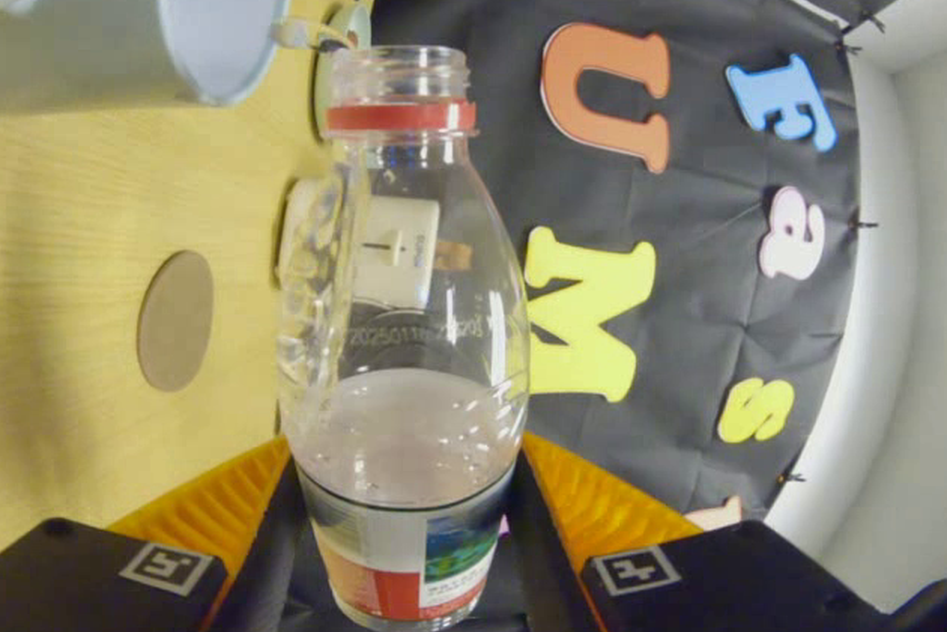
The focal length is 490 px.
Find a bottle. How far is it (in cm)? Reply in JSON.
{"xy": [405, 334], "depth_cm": 9.6}
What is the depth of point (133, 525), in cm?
8.0
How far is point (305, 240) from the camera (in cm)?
10.5
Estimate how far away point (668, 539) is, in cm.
7.5
